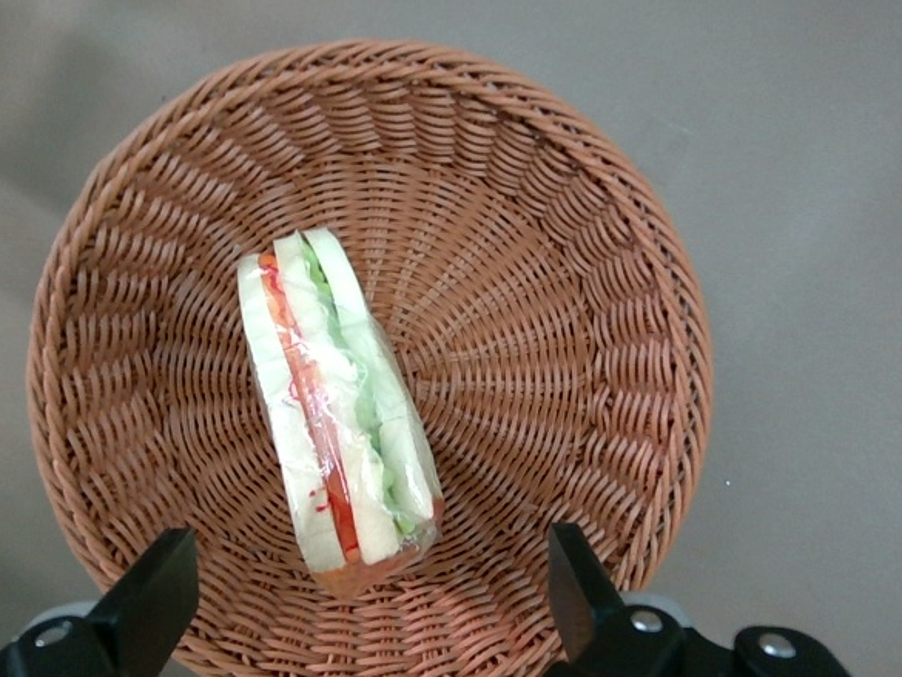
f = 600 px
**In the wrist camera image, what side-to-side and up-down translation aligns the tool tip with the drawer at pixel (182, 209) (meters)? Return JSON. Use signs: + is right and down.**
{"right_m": null, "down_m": null}

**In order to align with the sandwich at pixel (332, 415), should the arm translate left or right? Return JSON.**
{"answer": "left"}

